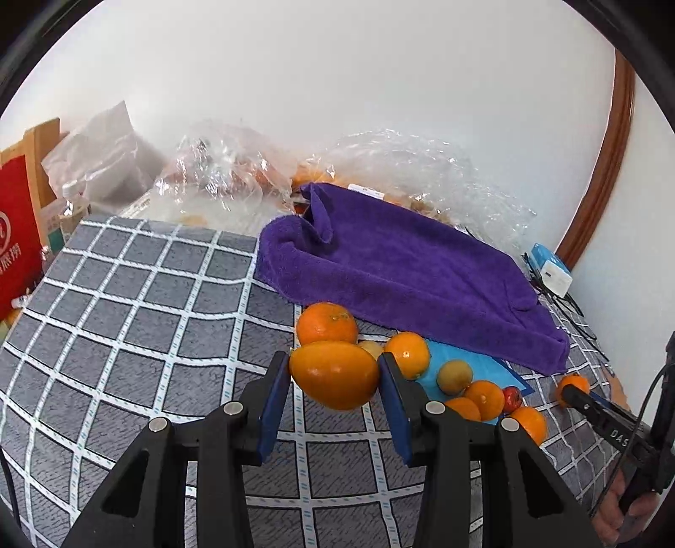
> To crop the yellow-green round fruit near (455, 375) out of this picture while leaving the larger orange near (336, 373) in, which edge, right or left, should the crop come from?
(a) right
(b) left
a
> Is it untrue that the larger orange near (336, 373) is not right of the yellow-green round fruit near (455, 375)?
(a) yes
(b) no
b
